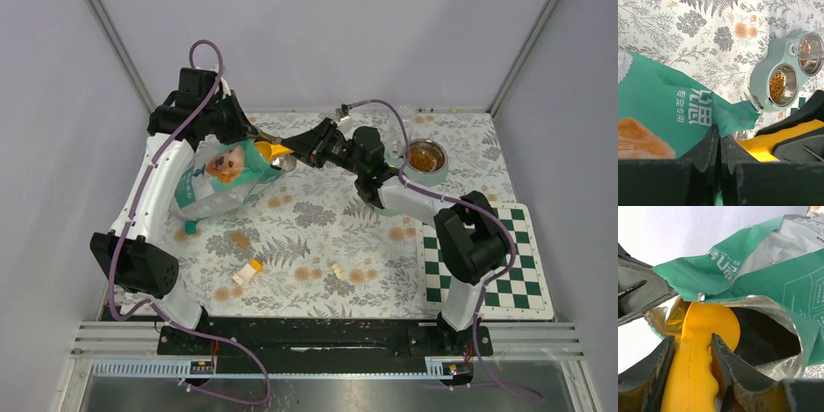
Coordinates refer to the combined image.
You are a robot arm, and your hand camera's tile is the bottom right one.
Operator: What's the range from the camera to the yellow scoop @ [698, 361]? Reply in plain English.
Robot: The yellow scoop @ [698, 361] sits 4.2 inches from the camera.
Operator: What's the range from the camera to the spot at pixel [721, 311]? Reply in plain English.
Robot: The spot at pixel [721, 311] sits 7.3 inches from the camera.
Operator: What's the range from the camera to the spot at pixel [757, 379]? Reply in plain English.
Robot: The spot at pixel [757, 379] sits 3.1 inches from the camera.
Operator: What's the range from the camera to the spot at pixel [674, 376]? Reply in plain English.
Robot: The spot at pixel [674, 376] sits 3.6 inches from the camera.
